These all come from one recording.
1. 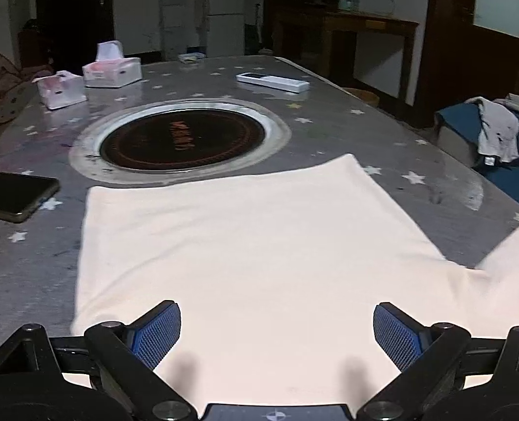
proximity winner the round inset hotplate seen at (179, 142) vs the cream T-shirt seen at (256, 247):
The cream T-shirt.
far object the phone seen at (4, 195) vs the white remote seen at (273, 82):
The white remote.
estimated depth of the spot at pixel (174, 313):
131 mm.
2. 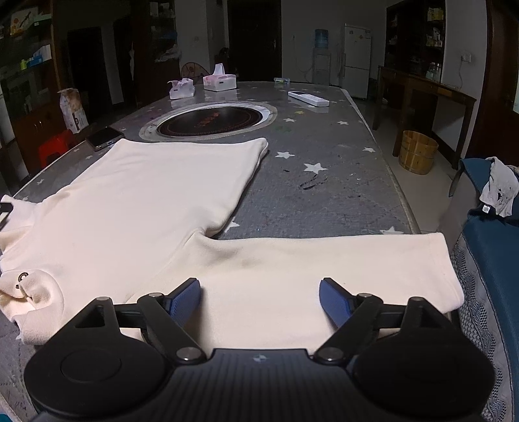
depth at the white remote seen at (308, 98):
578 mm.
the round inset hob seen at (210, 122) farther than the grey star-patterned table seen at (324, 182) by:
207 mm.
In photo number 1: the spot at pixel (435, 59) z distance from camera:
2117 mm.
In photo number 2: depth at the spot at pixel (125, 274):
167 mm.
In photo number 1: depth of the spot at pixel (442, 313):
217 mm.
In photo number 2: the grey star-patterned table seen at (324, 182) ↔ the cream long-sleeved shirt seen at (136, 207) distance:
213 mm.
